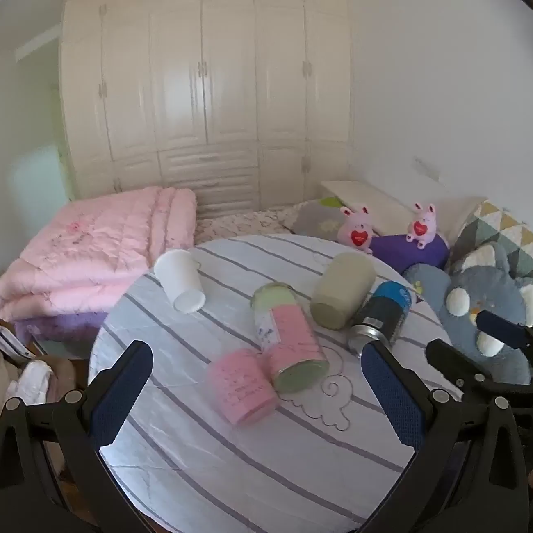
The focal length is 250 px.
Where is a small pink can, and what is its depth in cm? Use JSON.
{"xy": [298, 363], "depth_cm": 24.1}
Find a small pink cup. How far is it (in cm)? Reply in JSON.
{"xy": [245, 397], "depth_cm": 21.7}
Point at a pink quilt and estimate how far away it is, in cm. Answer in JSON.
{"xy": [81, 261], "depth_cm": 77.7}
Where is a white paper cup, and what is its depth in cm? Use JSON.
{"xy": [175, 269], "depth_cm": 37.6}
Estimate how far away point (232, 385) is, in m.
0.227
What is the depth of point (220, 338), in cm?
34.2
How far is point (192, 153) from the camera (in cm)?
178.7
